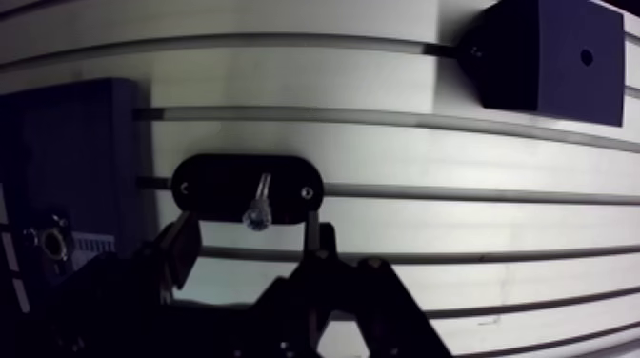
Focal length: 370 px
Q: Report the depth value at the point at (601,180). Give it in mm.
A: Approx. 246 mm.
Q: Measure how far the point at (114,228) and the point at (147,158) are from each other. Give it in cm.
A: Approx. 6.2 cm.
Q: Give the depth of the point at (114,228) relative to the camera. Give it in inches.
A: Approx. 9.8 in.
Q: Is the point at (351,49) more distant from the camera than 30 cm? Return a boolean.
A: False
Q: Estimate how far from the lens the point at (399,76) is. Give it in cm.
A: Approx. 23.1 cm.
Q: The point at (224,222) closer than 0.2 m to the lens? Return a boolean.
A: False
